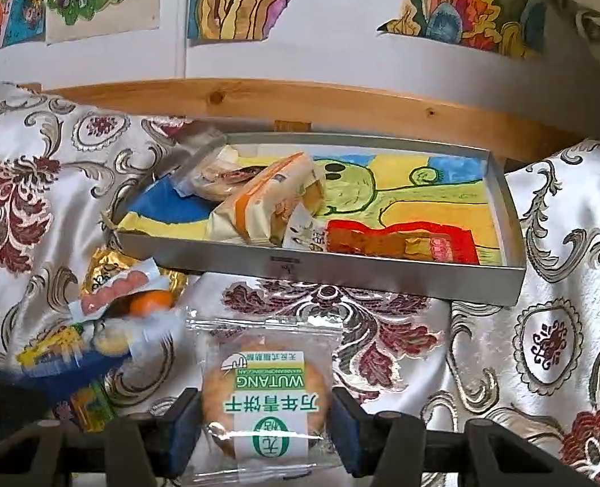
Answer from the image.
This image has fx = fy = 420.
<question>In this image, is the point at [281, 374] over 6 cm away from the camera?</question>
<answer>yes</answer>
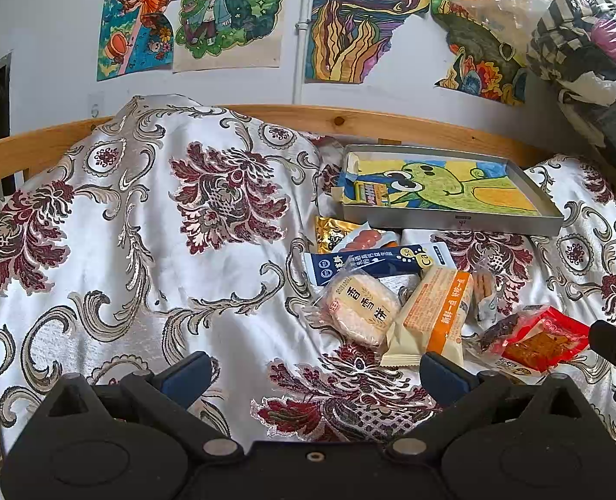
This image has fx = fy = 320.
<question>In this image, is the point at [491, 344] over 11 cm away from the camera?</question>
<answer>yes</answer>
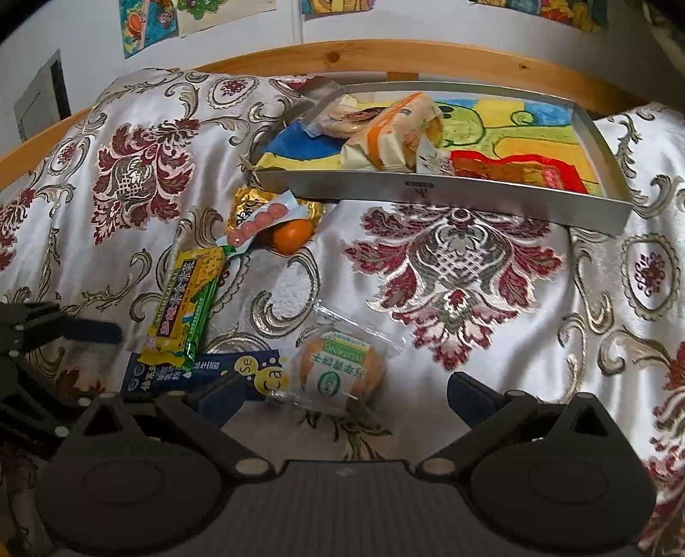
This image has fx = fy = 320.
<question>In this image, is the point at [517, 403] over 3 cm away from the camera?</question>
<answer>yes</answer>
